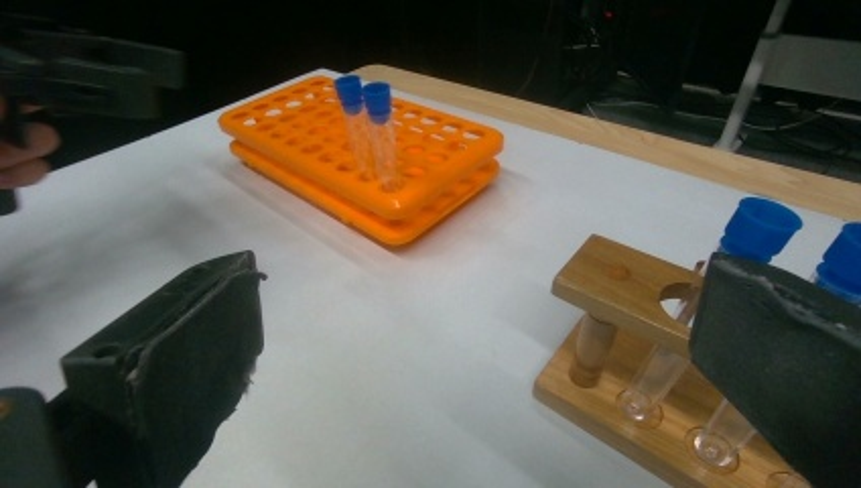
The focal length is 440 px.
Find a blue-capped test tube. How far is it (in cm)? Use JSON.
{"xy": [374, 92], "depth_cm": 24.5}
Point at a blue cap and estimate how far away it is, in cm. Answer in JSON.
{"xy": [764, 224], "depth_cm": 12.3}
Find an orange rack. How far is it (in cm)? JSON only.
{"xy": [285, 129], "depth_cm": 37.3}
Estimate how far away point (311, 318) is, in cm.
27.4
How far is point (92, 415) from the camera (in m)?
0.06
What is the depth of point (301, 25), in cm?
127.7
